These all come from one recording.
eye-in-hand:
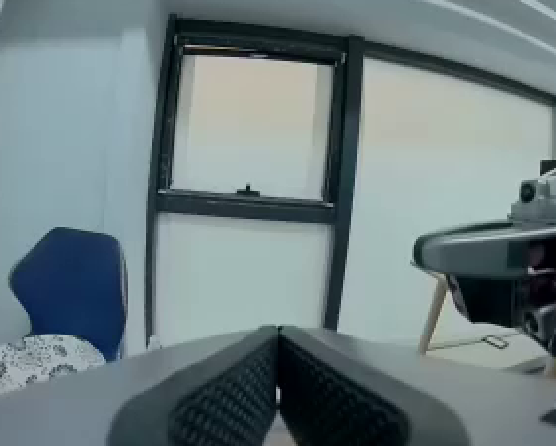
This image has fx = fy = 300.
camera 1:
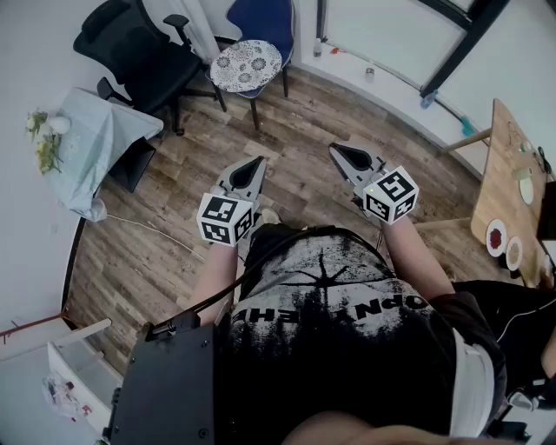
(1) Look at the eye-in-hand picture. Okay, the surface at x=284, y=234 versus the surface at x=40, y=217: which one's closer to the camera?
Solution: the surface at x=40, y=217
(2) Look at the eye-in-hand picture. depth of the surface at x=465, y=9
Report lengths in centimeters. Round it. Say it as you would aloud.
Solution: one hundred ten centimetres
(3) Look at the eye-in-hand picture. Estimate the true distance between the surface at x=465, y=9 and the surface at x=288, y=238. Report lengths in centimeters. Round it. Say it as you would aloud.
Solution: one hundred forty-eight centimetres
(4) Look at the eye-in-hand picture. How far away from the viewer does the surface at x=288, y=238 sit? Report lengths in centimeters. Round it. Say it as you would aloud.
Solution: one hundred forty-nine centimetres
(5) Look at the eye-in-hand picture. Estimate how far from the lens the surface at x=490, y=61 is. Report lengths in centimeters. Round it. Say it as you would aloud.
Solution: one hundred thirty-three centimetres
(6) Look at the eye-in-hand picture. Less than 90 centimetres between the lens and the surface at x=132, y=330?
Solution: no
